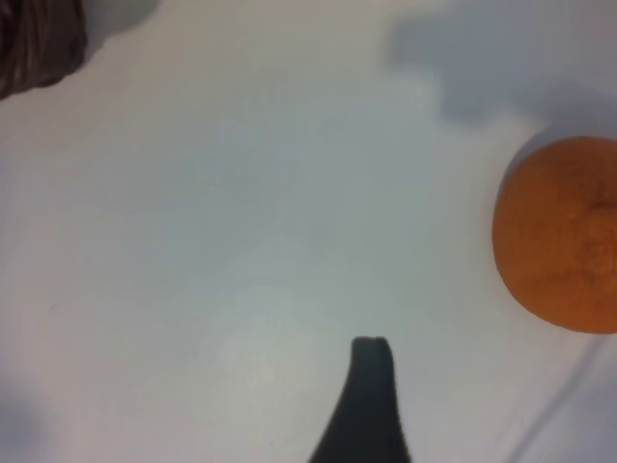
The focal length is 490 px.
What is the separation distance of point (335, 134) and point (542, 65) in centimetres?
9.8

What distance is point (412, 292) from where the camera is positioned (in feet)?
0.788

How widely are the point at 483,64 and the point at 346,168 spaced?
78 millimetres

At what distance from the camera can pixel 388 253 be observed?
23.9 centimetres

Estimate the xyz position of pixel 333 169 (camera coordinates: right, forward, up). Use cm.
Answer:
(1.0, 23.8, 2.5)

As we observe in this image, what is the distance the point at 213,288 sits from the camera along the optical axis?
0.250 metres

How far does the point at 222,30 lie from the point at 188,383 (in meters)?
0.178

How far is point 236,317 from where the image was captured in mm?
250

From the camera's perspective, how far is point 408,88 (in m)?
0.232

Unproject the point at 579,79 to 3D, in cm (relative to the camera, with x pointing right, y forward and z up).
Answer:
(12.0, 22.4, 6.3)

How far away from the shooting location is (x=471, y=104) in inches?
9.01

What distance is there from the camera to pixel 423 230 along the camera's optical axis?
0.236 m

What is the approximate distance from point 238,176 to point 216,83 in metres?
0.047

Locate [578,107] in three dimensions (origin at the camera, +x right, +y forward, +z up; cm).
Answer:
(12.0, 22.5, 5.1)

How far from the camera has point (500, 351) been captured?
0.240 meters

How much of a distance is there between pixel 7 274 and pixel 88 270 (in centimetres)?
4.3

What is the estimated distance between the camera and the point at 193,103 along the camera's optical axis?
247 millimetres

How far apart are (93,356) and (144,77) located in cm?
14.4
